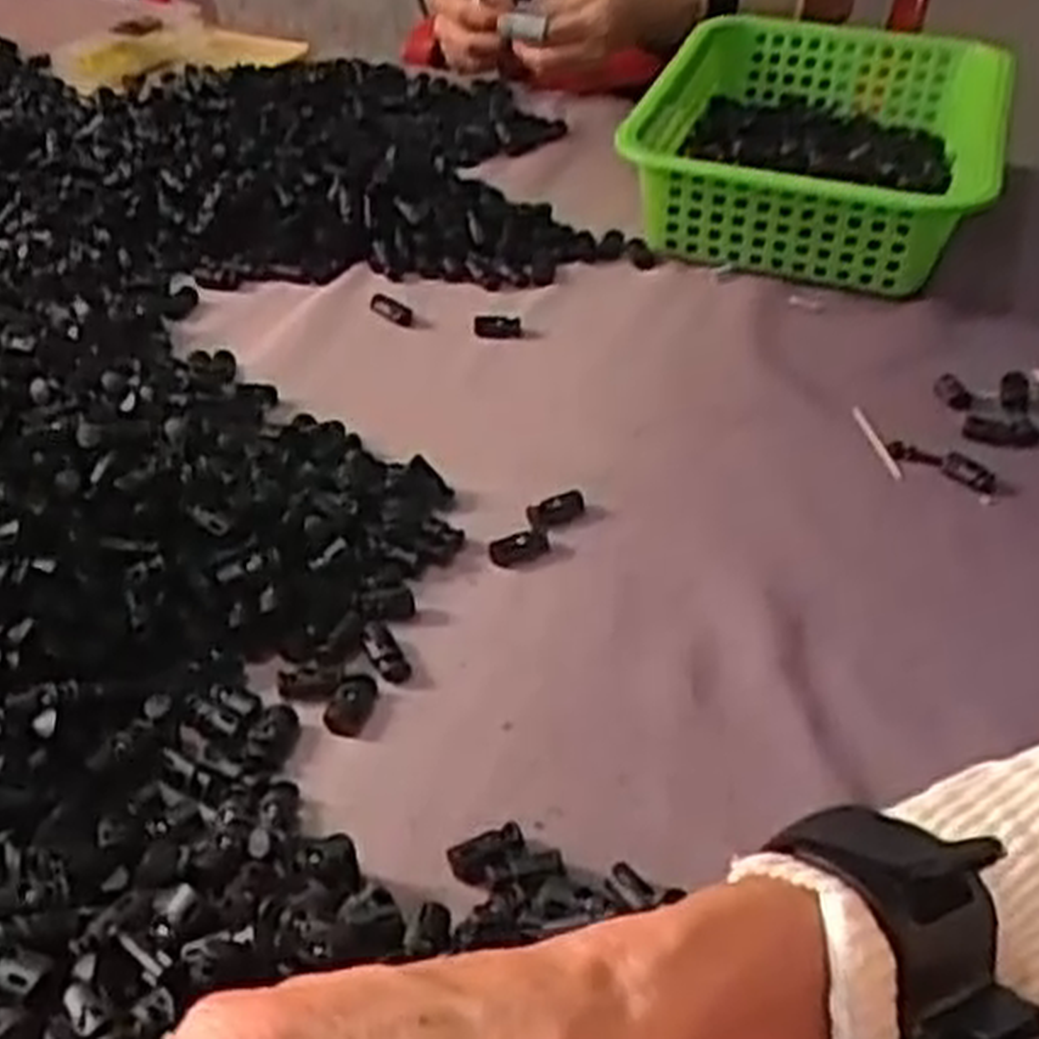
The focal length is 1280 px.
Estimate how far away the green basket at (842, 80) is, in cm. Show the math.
Edge pixels: (614, 145), (1007, 145)
Physical size ≈ 27.1 cm
Size in the image = 1007 - 614 = 393 px
Depth = focal length * physical size / size in the image = 1280 * 27.1 / 393 = 88.3 cm
